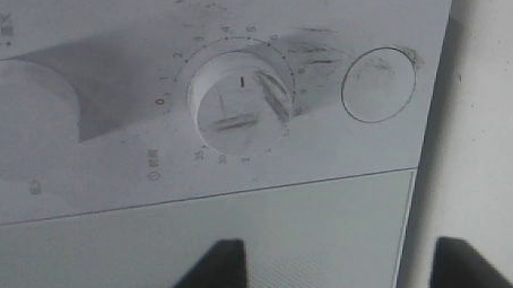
Width-wise, the round button at pixel (x=379, y=83) comes in at 0.04 m.
